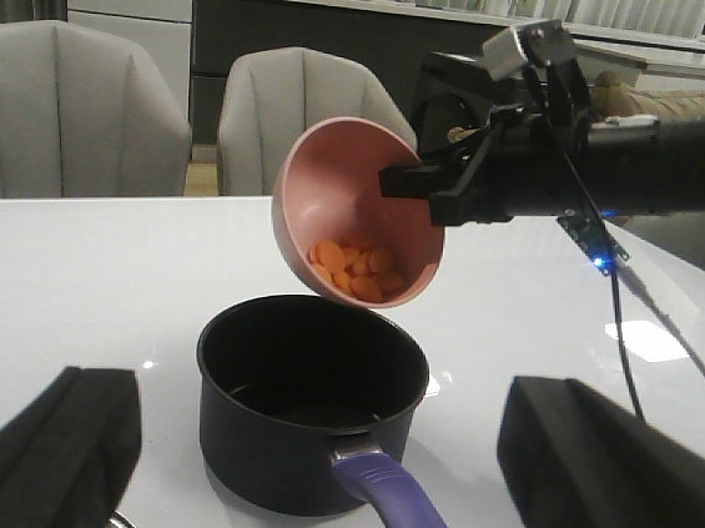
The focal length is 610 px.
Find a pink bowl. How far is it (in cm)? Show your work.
Location: (327, 196)
Endpoints: (321, 122), (385, 307)
Span in the image = sqrt((385 - 321)^2 + (307 - 122)^2) = 196 px
Real span: about 13.2 cm
Depth = focal length * real span / span in the image = 610 * 13.2 / 196 = 41.1 cm
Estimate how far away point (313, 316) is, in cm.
51.5
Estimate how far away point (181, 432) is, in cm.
47.7
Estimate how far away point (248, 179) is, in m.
1.338
